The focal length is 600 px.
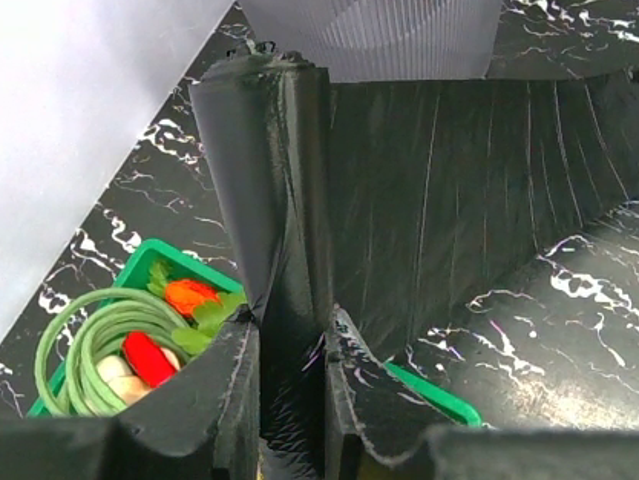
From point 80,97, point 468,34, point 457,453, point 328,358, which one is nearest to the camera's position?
point 457,453

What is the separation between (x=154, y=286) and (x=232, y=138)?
0.535m

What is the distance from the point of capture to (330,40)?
0.480m

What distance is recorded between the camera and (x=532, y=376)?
1.791 ft

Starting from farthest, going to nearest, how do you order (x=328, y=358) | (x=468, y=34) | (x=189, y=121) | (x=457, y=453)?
(x=189, y=121) > (x=468, y=34) > (x=328, y=358) > (x=457, y=453)

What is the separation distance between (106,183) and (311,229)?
26.14 inches

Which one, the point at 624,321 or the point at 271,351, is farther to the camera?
the point at 624,321

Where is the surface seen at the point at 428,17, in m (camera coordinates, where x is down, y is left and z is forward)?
(-0.173, -0.084, 0.469)

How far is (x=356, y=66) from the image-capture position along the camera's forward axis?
1.644 ft

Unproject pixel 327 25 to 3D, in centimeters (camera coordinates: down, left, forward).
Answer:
(-16.5, -0.6, 46.2)

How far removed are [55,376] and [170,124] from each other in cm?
33.1

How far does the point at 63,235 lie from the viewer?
2.271 ft

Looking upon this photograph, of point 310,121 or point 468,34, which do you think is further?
point 468,34

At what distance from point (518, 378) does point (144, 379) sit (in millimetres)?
346

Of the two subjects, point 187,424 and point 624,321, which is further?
point 624,321

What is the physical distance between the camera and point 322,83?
0.117m

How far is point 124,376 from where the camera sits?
56.4 centimetres

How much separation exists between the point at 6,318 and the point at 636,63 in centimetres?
74.7

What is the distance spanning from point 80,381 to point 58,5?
354 millimetres

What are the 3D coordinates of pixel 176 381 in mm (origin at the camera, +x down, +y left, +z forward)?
(22, 22, 90)

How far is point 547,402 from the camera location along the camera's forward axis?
1.756ft

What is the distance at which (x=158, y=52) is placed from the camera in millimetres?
709

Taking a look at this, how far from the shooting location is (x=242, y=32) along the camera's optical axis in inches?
30.36
